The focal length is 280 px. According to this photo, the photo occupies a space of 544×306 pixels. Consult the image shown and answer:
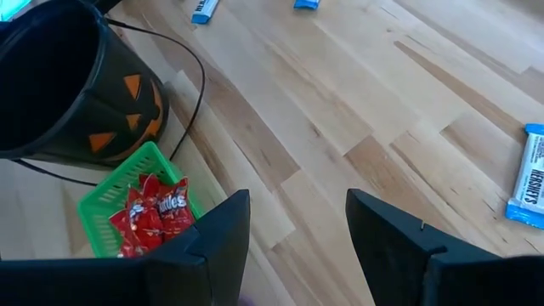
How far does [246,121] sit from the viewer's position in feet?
1.143

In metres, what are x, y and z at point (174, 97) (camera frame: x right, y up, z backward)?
(-0.145, 0.080, -0.390)

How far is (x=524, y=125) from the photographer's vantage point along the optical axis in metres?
0.266

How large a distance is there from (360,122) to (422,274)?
26.4 cm

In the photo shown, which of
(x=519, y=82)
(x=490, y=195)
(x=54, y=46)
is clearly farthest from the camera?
(x=54, y=46)

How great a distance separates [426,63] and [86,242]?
0.473 metres

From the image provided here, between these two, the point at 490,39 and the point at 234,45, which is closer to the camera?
the point at 490,39

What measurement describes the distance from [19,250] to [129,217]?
0.239 metres

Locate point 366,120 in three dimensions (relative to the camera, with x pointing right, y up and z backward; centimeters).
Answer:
(10.1, 3.8, -30.9)

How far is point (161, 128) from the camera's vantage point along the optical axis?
13.83 inches

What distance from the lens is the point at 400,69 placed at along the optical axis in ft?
1.036

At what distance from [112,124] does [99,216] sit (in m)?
0.113

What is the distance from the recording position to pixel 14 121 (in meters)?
0.315

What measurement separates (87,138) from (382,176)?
0.298 metres

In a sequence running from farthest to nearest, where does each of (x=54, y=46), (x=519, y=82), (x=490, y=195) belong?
(x=54, y=46) → (x=519, y=82) → (x=490, y=195)

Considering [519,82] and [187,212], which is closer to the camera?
[187,212]

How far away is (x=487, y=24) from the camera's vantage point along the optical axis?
305mm

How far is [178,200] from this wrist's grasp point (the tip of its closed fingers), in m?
0.186

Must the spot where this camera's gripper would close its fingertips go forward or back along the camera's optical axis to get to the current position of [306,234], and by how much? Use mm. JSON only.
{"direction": "forward", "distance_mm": 180}

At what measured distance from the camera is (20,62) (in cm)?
32.4

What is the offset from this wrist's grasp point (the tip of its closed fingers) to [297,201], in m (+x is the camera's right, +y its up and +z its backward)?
(0.011, -0.034, -0.192)

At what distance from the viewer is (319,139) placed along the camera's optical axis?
12.45 inches

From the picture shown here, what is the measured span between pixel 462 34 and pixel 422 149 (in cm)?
14.6

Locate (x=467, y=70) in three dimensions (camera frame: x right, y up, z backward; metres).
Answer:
(0.206, 0.090, -0.296)

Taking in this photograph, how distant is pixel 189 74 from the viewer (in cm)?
39.6

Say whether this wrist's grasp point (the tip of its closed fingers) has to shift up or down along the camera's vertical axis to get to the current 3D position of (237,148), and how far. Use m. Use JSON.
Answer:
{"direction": "up", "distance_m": 0.025}
